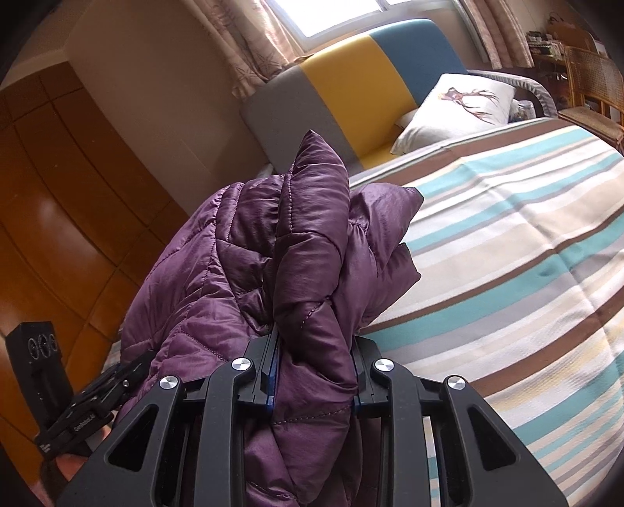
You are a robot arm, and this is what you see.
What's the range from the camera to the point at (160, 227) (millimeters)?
1411 mm
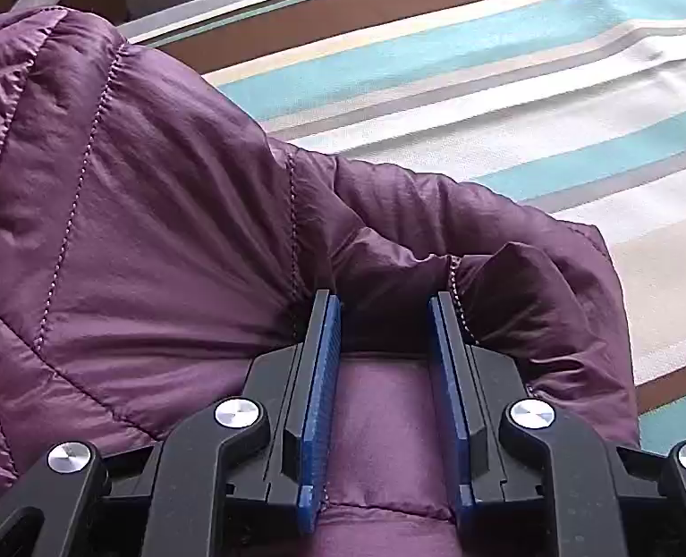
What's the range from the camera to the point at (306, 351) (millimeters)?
104 mm
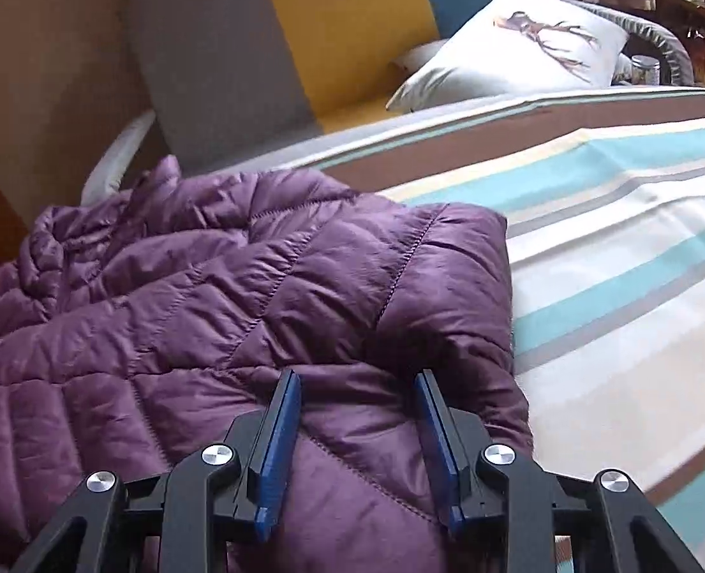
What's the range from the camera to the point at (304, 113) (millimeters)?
897 mm
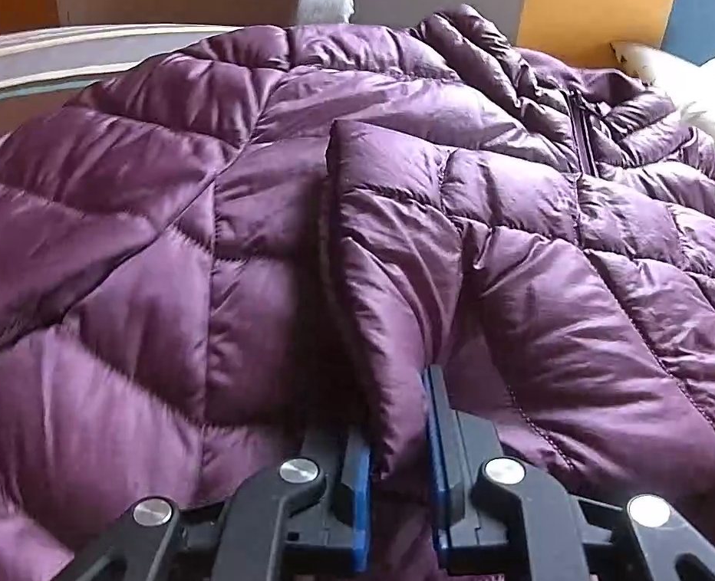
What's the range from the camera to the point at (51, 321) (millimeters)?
114 mm
